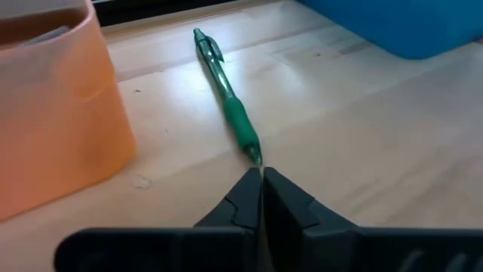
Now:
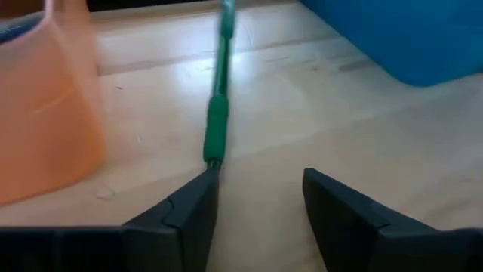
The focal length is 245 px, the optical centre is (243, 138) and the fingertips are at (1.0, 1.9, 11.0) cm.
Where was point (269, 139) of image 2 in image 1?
[286, 121]
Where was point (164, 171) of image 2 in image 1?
[191, 158]
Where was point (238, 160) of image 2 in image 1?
[262, 141]
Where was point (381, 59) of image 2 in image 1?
[376, 39]
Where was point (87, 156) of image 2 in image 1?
[121, 149]
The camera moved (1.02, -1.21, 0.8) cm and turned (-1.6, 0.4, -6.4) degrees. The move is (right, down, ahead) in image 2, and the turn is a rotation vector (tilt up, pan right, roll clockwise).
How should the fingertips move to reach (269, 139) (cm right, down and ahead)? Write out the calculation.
Match in image 1: (286, 121)
Lens distortion: small
With the camera's turn undone = (286, 121) rotated by (1.6, -0.4, 6.4) degrees = (286, 119)
Parallax in y = 119 - 139 = -20 px
Pixels from centre = 119 - 138 = -19 px
Depth = (focal length · move down - pixels from centre · move ahead) / parallax = (245 · (-1.21) - (-19) · 0.8) / (-20) = (-296.45 - (-15.2)) / (-20) = -281.25 / (-20) = 14.1 cm
Right of the camera = (x - centre x) · depth / focal length = (269 - 243) · 14.1 / 245 = 1.5 cm
Down from the camera = (y - centre y) · depth / focal length = (139 - 138) · 14.1 / 245 = 0.1 cm
Offset = (right, down, depth) - fingertips = (1.5, 0.1, 14.1) - (1.0, 1.9, 11.0) = (0.5, -1.8, 3.1) cm
Between the fingers? no
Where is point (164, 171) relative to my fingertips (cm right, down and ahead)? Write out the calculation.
Match in image 1: (191, 158)
Lens distortion: small
With the camera's turn undone = (191, 158) rotated by (1.6, -0.4, 6.4) degrees = (188, 145)
Parallax in y = 145 - 171 = -26 px
Pixels from centre = 145 - 138 = 7 px
Depth = (focal length · move down - pixels from centre · move ahead) / parallax = (245 · (-1.21) - 7 · 0.8) / (-26) = (-296.45 - 5.6) / (-26) = -302.05 / (-26) = 11.6 cm
Right of the camera = (x - centre x) · depth / focal length = (164 - 243) · 11.6 / 245 = -3.7 cm
Down from the camera = (y - centre y) · depth / focal length = (171 - 138) · 11.6 / 245 = 1.6 cm
Offset = (right, down, depth) - fingertips = (-3.7, 1.6, 11.6) - (1.0, 1.9, 11.0) = (-4.7, -0.3, 0.6) cm
Between the fingers? maybe
